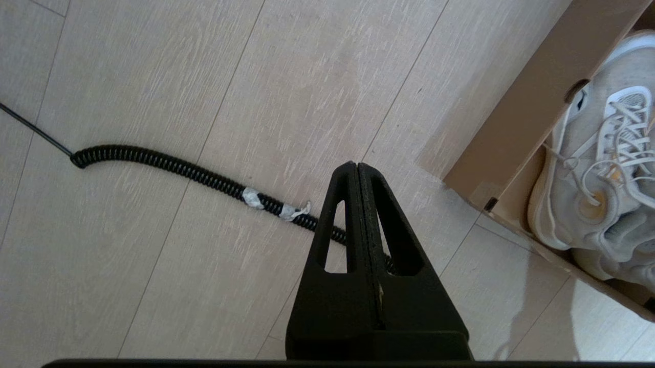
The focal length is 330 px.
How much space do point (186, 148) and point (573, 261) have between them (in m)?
0.61

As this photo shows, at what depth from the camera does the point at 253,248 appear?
0.50 metres

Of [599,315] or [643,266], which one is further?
[599,315]

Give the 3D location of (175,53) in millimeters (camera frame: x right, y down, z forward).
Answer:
(-193, -175, 422)

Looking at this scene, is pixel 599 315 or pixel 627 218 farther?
pixel 599 315

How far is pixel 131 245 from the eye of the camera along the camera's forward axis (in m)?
0.49

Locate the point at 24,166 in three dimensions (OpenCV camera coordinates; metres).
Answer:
(-0.407, -0.030, 0.443)

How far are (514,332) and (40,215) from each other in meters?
0.76

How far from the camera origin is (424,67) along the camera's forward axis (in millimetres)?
436

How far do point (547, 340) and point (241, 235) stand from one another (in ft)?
1.79

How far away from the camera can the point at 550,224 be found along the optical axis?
45.6 centimetres

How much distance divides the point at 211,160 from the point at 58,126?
0.20 meters

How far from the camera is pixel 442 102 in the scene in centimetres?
44.9

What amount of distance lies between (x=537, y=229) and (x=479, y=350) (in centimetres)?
23.2

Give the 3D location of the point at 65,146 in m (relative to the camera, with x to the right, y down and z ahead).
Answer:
(-0.352, -0.058, 0.443)

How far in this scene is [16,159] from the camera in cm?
43.9

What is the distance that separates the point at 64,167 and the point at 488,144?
0.58 m

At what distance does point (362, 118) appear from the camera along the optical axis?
0.45m

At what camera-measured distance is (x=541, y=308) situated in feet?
1.76

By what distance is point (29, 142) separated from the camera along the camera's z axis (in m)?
0.43
